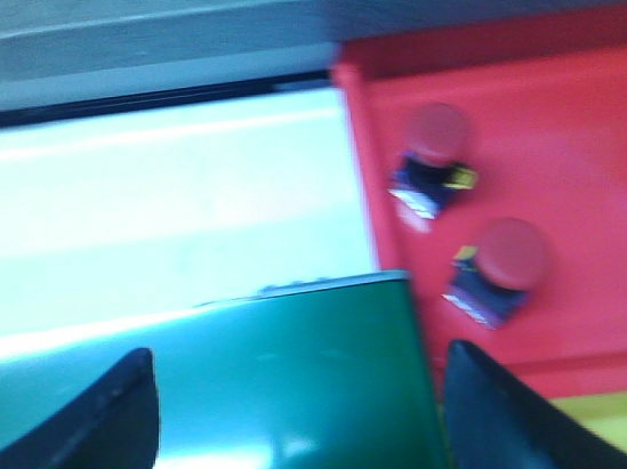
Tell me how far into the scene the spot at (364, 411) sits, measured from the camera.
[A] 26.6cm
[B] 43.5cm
A
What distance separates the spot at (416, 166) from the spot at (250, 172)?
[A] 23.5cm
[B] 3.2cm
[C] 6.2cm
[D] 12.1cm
D
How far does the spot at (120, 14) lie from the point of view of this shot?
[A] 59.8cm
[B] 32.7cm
B
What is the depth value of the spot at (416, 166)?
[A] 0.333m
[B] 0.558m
A
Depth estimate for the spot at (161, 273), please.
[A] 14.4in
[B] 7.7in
A
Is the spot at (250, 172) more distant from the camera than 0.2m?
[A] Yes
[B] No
A
